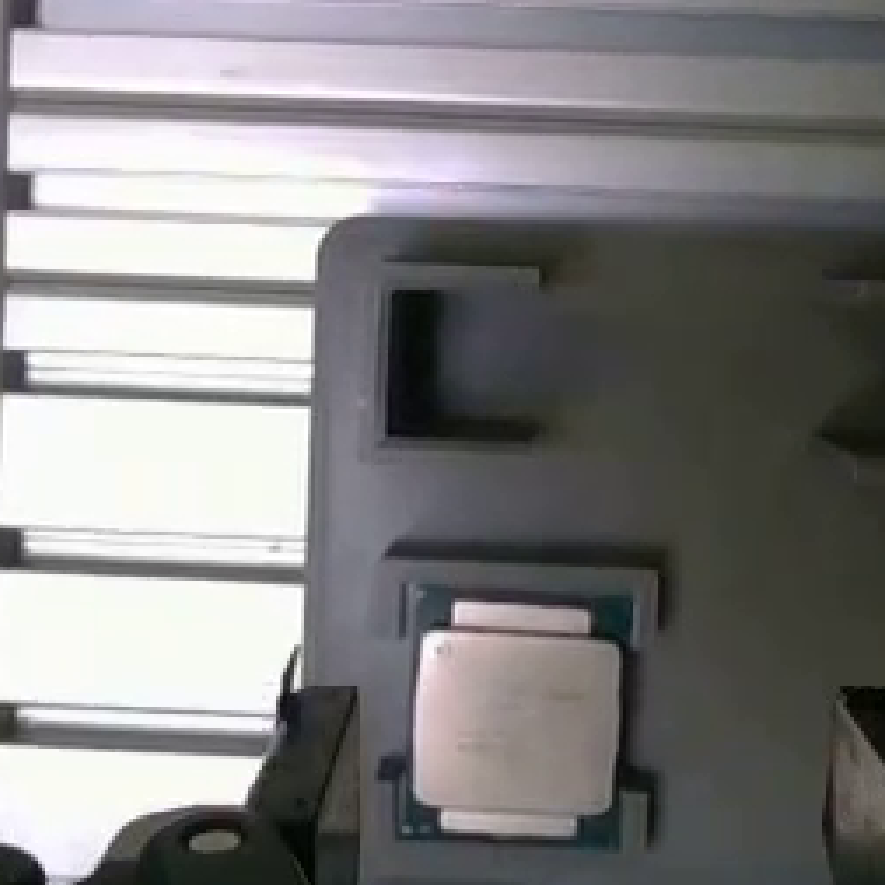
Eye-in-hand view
Q: the small square silver-topped cpu, width
Answer in inches. Return JSON.
A: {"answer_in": 1.7}
Q: Camera-to-small square silver-topped cpu range in inches? Return JSON.
A: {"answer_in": 11.2}
